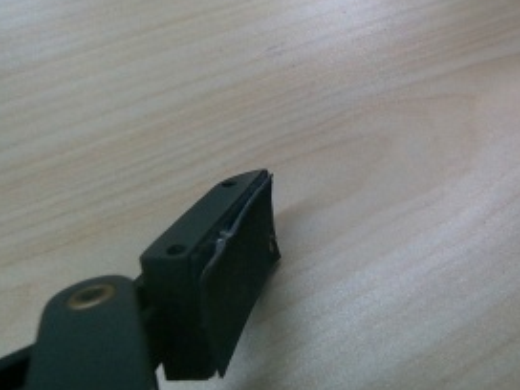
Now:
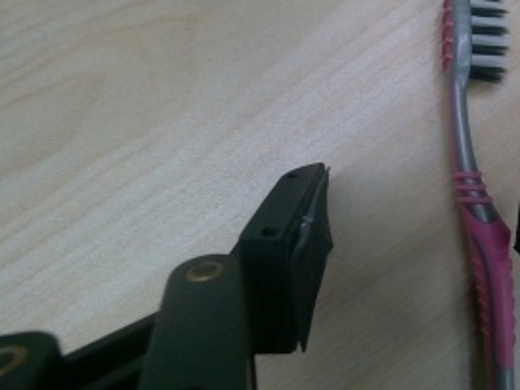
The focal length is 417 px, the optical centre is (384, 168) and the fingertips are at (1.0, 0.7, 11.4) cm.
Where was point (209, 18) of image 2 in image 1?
[486, 97]
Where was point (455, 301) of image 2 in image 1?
out of view
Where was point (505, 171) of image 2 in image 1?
out of view
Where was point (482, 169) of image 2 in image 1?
out of view
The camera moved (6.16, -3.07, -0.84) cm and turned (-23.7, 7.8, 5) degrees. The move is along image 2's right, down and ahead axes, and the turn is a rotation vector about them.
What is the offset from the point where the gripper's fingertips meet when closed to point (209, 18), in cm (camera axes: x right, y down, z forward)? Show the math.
In image 1: (486, 97)
Lens distortion: small
With the camera's turn undone = (486, 97) rotated by (23.7, -7.8, -5) degrees = (424, -110)
Shift in x = 424 - 209 = 215 px
Pixels from centre = 424 - 384 = 40 px
Depth = (focal length * move right - pixels from centre * move ahead) / shift = (417 * 6.16 - 40 * (-0.84)) / 215 = (2568.72 - (-33.6)) / 215 = 2602.32 / 215 = 12.1 cm
Right of the camera = (x - centre x) * depth / focal length = (209 - 384) * 12.1 / 417 = -5.1 cm
Down from the camera = (y - centre y) * depth / focal length = (18 - 168) * 12.1 / 417 = -4.4 cm
From the fingertips = (right, down, depth) - fingertips = (-5.1, -4.4, 12.1) - (1.0, 0.7, 11.4) = (-6.1, -5.1, 0.7) cm
Would closing now pinch that exact spot? no
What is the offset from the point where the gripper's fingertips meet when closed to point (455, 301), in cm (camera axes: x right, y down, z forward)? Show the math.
In image 1: out of view, so can't triangulate
Depth: about 12.0 cm
Right of the camera = (x - centre x) * depth / focal length = (455 - 384) * 12.0 / 417 = 2.0 cm
Down from the camera = (y - centre y) * depth / focal length = (301 - 168) * 12.0 / 417 = 3.8 cm
From the fingertips = (right, down, depth) - fingertips = (2.0, 3.8, 12.0) - (1.0, 0.7, 11.4) = (1.0, 3.1, 0.6) cm
Would closing now pinch that exact spot? no
